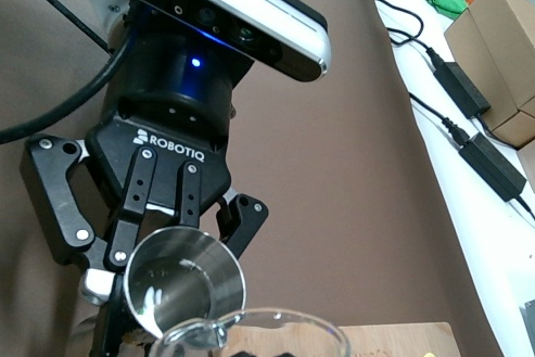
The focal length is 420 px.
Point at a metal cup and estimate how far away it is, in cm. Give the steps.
Pixel: (182, 276)
Opposite edges: (125, 295), (234, 257)
Size in the image = √((234 - 125)² + (295 - 257)²) = 115 px
Actual size ≈ 5.1 cm
Distance = focal length · actual size / size in the image = 420 · 5.1 / 115 = 18.6 cm
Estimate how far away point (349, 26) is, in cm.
66.2
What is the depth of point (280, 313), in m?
0.150
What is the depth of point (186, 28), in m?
0.220
